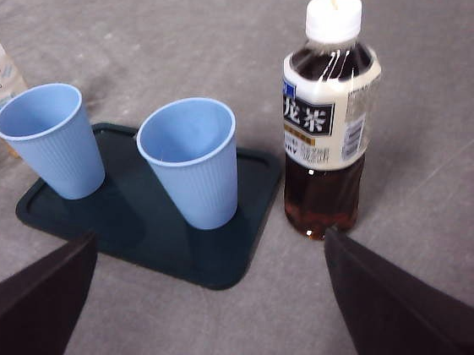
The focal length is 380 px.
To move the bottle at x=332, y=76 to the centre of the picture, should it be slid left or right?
left
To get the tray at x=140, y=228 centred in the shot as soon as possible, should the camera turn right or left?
left
